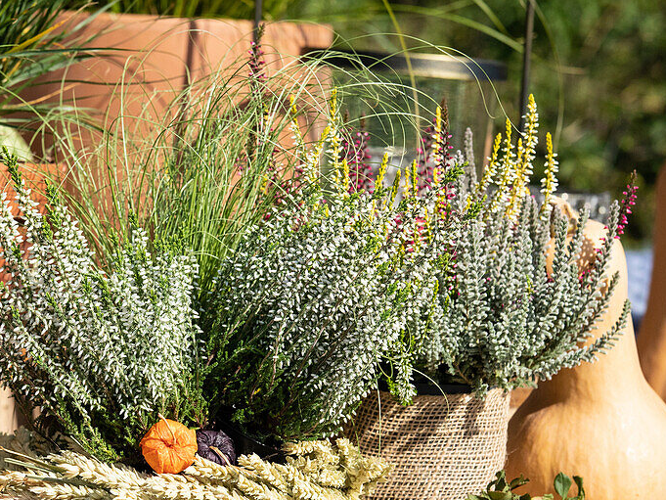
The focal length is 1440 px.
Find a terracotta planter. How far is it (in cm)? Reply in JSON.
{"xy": [156, 65], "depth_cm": 112.5}
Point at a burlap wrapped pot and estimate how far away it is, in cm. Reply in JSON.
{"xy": [432, 448], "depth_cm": 94.9}
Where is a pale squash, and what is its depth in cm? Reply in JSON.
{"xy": [604, 429], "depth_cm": 99.9}
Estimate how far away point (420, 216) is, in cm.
94.2
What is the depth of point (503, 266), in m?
0.96
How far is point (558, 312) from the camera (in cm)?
95.7
